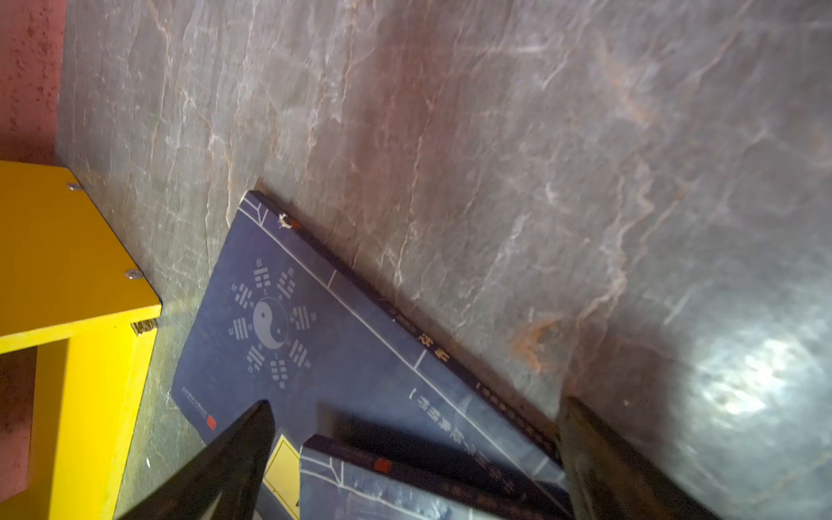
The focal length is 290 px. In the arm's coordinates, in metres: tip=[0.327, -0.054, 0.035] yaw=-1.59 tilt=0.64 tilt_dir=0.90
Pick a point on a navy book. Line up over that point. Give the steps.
Navy book: pixel (296, 338)
Going straight down, the gripper lands at: (424, 400)
Offset right in the picture ≈ -0.066 m
Offset up in the picture ≈ 0.010 m
Picture right, in the arm's axes = (cos(yaw), sin(yaw)) = (cos(-1.59), sin(-1.59)) = (-0.019, -1.000)
Picture up, in the arm's axes = (-sin(yaw), cos(yaw)) = (1.000, -0.019)
Move = offset right * picture right + offset up * picture up = -0.066 * (-0.019, -1.000) + 0.010 * (1.000, -0.019) = (0.011, 0.066) m
Goal = tip + move = (0.327, -0.054) + (0.011, 0.066) = (0.338, 0.012) m
Length of the move = sqrt(0.011^2 + 0.066^2) = 0.067 m
Lined up before moving (within 0.02 m)? 0.067 >= 0.02, so no
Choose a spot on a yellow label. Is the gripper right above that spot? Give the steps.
Yellow label: pixel (281, 477)
Going straight down, the gripper lands at: (424, 400)
Offset right in the picture ≈ -0.074 m
Offset up in the picture ≈ -0.055 m
Picture right, in the arm's axes = (cos(yaw), sin(yaw)) = (cos(-1.59), sin(-1.59)) = (-0.019, -1.000)
Picture up, in the arm's axes = (-sin(yaw), cos(yaw)) = (1.000, -0.019)
Move = offset right * picture right + offset up * picture up = -0.074 * (-0.019, -1.000) + (-0.055) * (1.000, -0.019) = (-0.054, 0.075) m
Goal = tip + move = (0.327, -0.054) + (-0.054, 0.075) = (0.273, 0.021) m
Length of the move = sqrt((-0.054)^2 + 0.075^2) = 0.092 m
Lined up (within 0.02 m)? 0.092 >= 0.02, so no
